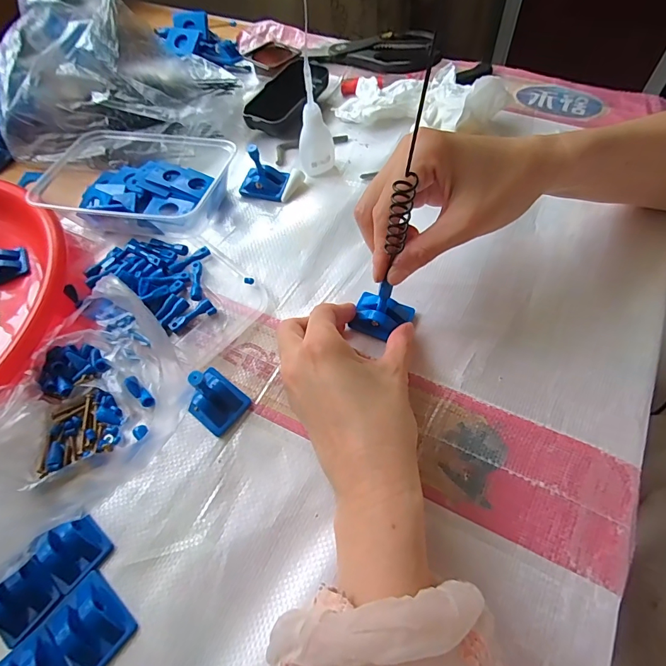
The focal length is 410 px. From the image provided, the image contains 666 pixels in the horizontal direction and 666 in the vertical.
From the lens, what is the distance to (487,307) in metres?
0.319

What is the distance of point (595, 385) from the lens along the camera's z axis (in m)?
0.281

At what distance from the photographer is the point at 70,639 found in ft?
0.731

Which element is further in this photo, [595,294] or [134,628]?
[595,294]

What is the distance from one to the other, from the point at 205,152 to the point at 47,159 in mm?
176

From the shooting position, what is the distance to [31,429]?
0.281 meters

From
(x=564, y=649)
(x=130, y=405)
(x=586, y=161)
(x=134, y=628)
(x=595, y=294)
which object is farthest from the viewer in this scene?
(x=595, y=294)

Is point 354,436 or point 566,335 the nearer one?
point 354,436

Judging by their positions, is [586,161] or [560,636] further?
[586,161]

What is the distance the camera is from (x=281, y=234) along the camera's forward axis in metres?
0.370

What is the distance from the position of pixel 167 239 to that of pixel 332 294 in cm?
16.5

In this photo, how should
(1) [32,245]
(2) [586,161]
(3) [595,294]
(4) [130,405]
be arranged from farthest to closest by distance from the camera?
(1) [32,245] > (3) [595,294] > (4) [130,405] > (2) [586,161]

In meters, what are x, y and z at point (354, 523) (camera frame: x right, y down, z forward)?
(0.011, 0.095, 0.204)

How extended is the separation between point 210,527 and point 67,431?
128mm

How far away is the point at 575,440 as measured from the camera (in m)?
0.260

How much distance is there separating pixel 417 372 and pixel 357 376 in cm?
7.5

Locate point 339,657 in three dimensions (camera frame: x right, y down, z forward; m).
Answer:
(0.003, 0.124, 0.158)

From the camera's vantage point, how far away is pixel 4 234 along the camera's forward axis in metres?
0.401

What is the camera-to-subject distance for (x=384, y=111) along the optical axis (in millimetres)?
422

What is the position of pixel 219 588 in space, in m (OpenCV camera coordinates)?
(-0.066, 0.148, 0.238)

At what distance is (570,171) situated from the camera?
0.848 ft

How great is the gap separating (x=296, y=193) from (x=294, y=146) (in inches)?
2.42

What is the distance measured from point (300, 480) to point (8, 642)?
0.184 m
